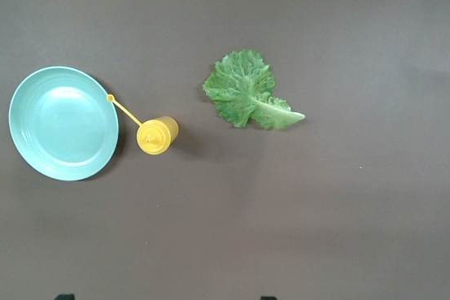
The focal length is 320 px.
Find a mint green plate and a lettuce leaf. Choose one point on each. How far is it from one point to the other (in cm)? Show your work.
Mint green plate: at (63, 127), depth ≈ 57.4 cm
Lettuce leaf: at (239, 85), depth ≈ 52.8 cm
Gap in the image plane ≈ 32.0 cm
Depth gap = 57.4 − 52.8 = 4.6 cm
Distance = √(gap in the image plane² + depth gap²) = √(32.0² + 4.6²) = 32.3 cm
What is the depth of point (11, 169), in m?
0.606
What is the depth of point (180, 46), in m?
0.534
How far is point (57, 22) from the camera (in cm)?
53.5
